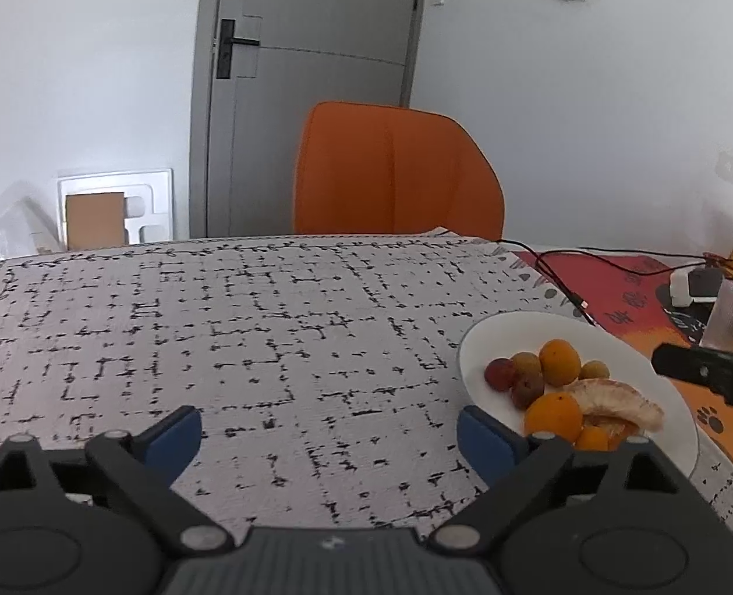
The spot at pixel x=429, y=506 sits 22 cm from the camera.
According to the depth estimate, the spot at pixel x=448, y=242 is 59 cm from the camera.
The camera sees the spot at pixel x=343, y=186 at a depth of 74 cm.
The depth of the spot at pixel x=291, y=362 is 31 cm.
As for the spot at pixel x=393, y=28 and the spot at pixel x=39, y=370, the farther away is the spot at pixel x=393, y=28.
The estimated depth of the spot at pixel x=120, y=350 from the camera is 29 cm.
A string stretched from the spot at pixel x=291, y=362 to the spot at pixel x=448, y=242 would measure 35 cm.
